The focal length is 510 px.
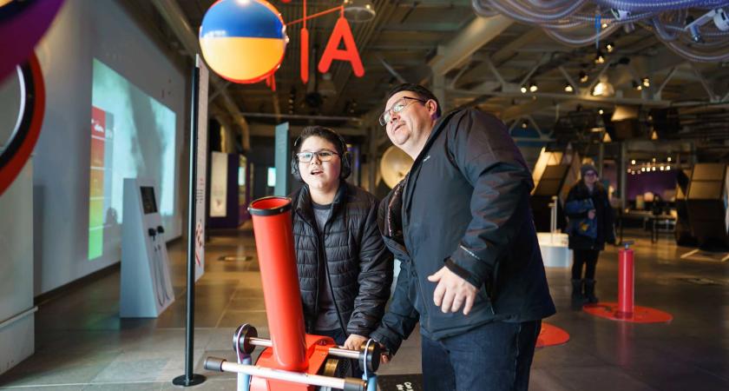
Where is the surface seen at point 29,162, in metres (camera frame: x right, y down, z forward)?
(-2.38, -0.23, 3.63)

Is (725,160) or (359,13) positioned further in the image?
(725,160)

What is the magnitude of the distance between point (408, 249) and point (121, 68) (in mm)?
7251

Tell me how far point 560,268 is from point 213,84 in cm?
882

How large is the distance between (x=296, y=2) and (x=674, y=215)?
1333cm

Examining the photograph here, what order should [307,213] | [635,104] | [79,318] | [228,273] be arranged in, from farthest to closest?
[635,104] > [228,273] > [79,318] > [307,213]

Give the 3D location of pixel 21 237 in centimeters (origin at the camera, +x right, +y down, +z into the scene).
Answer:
(-227, 28, 338)

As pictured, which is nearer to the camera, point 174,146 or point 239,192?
point 174,146

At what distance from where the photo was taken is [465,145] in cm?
134

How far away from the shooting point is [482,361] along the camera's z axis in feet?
4.47

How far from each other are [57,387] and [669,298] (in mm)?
6297

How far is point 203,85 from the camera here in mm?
3363

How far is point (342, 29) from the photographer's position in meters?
4.29

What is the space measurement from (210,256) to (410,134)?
27.5 feet

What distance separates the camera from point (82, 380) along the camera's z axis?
127 inches

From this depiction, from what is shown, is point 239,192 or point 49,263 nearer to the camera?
point 49,263

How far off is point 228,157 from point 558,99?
9.70 metres

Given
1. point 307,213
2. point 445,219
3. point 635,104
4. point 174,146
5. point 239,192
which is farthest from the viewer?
point 239,192

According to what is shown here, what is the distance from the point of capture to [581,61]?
474 inches

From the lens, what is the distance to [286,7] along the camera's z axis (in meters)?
8.20

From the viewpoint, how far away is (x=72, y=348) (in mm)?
3852

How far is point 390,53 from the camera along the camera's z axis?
39.7 feet

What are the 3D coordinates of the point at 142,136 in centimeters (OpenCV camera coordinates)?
(-367, -97, 848)
